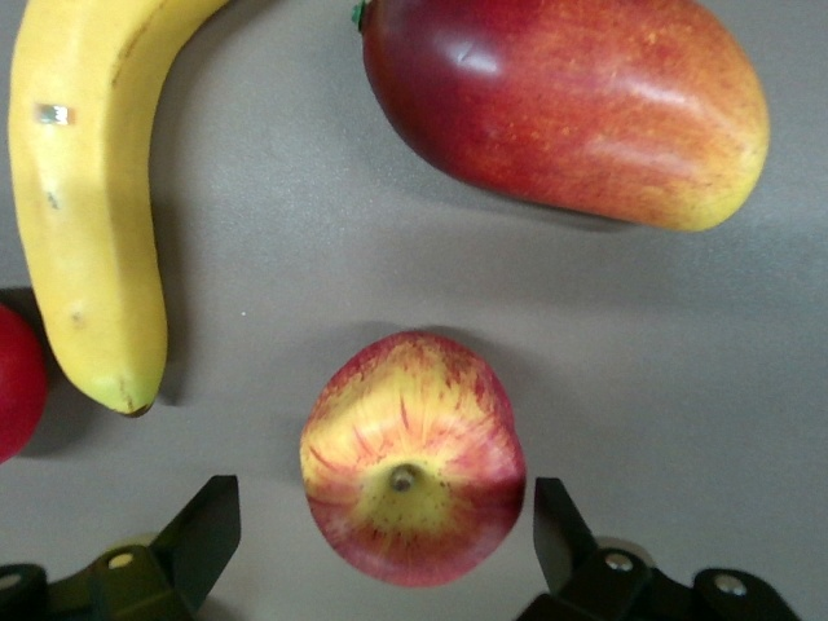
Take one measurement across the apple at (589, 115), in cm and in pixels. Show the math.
Physical span ≈ 10.4 cm
Endpoints: (386, 115), (769, 115)
Apparent span = 769 − 386 = 383 px
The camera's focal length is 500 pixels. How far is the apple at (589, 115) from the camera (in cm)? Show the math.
Depth = focal length × physical span ÷ apparent span = 500 × 10.4 ÷ 383 = 13.6 cm
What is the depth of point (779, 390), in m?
0.184
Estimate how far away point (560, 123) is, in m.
0.126
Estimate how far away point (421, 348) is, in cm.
15.5
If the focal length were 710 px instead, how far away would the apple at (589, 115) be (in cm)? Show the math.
Depth = focal length × physical span ÷ apparent span = 710 × 10.4 ÷ 383 = 19.3 cm
